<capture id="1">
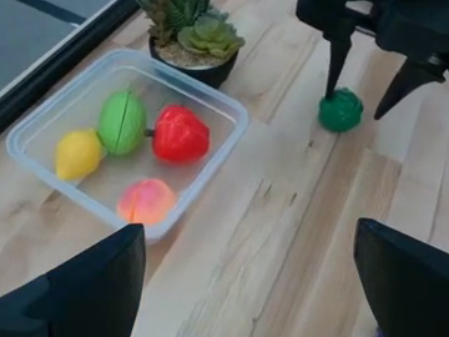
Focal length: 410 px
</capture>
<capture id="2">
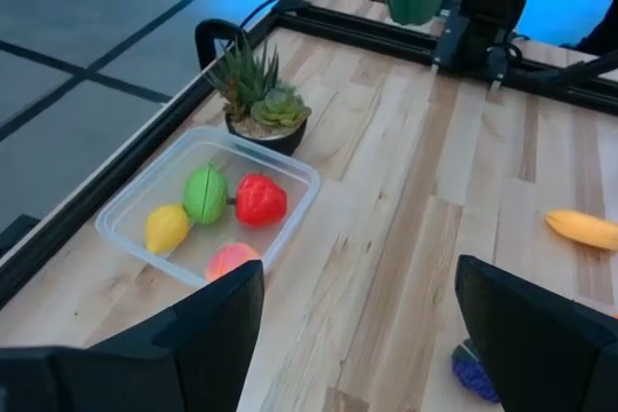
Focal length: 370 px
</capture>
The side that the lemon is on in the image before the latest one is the left.
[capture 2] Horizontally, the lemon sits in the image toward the left.
